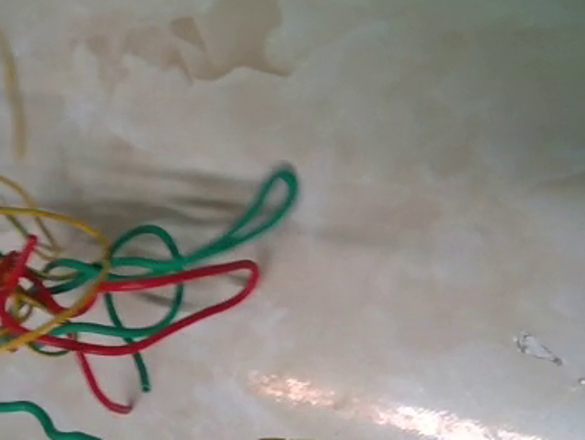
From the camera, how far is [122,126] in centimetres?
21.5

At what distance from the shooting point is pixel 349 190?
0.183 m

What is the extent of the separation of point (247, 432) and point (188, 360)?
32 millimetres

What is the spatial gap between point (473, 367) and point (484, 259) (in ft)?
0.103

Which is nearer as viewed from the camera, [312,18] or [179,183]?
[312,18]

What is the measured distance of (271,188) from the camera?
194mm

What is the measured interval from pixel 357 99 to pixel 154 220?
8.3 centimetres

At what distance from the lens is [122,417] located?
232mm

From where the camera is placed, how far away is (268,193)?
194 mm

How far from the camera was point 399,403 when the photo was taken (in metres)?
0.184

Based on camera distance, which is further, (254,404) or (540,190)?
(254,404)

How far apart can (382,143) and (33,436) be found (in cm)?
19.2

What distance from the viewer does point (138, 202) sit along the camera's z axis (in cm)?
21.6

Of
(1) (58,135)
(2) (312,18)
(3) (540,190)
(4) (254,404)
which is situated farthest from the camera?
(1) (58,135)

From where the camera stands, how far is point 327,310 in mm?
190

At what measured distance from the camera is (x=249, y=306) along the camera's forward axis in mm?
202

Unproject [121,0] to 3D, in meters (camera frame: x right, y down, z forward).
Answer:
(-0.058, -0.074, 0.209)

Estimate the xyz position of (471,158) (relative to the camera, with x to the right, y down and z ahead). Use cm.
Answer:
(4.8, -1.6, 16.7)

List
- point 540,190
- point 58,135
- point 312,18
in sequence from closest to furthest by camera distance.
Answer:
point 540,190
point 312,18
point 58,135

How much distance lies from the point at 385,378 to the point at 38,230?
145 millimetres

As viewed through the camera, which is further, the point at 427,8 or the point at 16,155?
the point at 16,155

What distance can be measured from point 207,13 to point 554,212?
0.393 ft

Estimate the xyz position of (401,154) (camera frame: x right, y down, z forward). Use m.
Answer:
(0.031, -0.018, 0.175)
